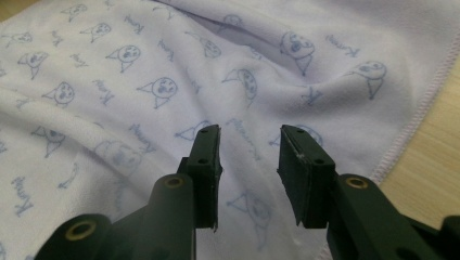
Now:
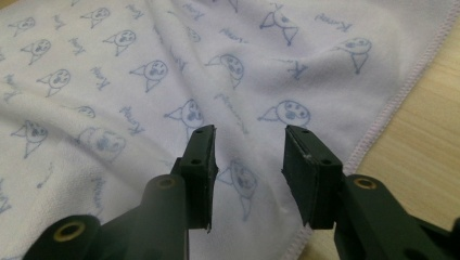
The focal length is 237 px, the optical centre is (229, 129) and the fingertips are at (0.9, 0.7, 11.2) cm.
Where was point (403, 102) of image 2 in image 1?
[416, 130]
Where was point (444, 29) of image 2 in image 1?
[452, 53]
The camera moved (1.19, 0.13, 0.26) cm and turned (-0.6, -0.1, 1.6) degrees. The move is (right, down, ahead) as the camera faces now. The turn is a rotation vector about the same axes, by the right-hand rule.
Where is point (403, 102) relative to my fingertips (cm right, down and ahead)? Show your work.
Match in image 1: (416, 130)
Lens distortion: too large to triangulate
Depth by eye ≈ 13.4 cm
Right of the camera = (x − centre x) × depth ÷ focal length = (403 − 229) × 13.4 ÷ 237 = 9.8 cm
Down from the camera = (y − centre y) × depth ÷ focal length = (102 − 129) × 13.4 ÷ 237 = -1.5 cm
From the fingertips = (right, down, depth) − fingertips = (9.8, -1.5, 13.4) − (0.9, 0.7, 11.2) = (8.9, -2.2, 2.2) cm
Between the fingers? no
